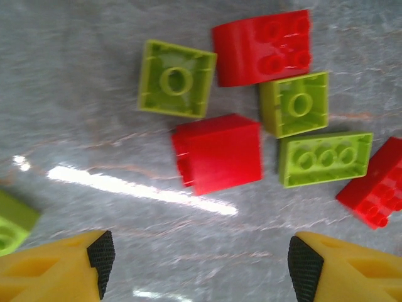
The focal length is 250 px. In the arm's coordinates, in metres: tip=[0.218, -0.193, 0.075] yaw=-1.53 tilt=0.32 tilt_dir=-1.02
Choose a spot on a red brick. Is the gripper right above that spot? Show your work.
Red brick: pixel (220, 153)
Where the gripper would land: (172, 177)
Gap right in the image ≈ 0.020 m
Gap up in the image ≈ 0.024 m
Image right, in the arm's axes = (cos(yaw), sin(yaw)) = (cos(-1.53), sin(-1.53)) = (0.041, -0.999)
Image up, in the arm's axes = (-sin(yaw), cos(yaw)) = (0.999, 0.041)
Move = gap right · image right + gap up · image up = 0.020 · (0.041, -0.999) + 0.024 · (0.999, 0.041) = (0.025, -0.019) m
Goal = tip + move = (0.218, -0.193) + (0.025, -0.019) = (0.243, -0.212) m
Length of the move = √(0.025² + (-0.019)²) = 0.031 m
Lined up (within 0.02 m)? 0.031 ≥ 0.02, so no
